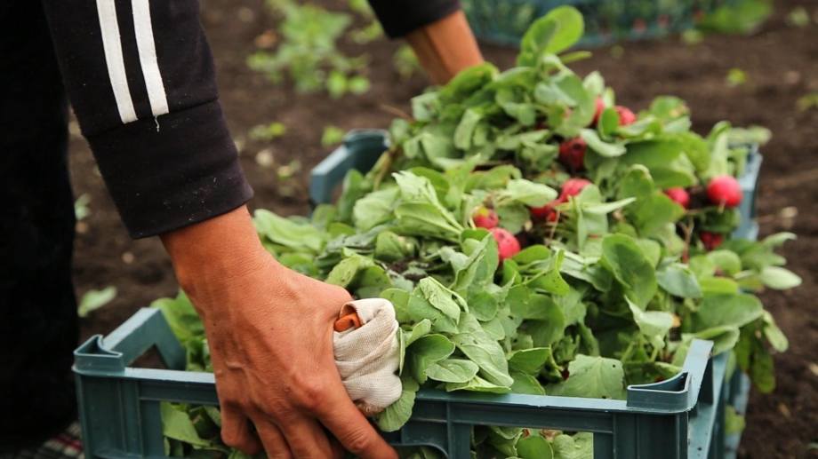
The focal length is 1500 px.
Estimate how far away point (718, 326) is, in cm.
102.4
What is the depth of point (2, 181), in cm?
106.8
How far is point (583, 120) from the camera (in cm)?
114.2
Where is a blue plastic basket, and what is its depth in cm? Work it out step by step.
Location: (434, 410)
Opposite edges: (78, 388), (723, 419)
Size in the image = sqrt((723 - 78)^2 + (419 - 388)^2) = 646 px
Actual size: about 39.0 cm
Depth = focal length * actual size / size in the image = 1500 * 39.0 / 646 = 90.6 cm
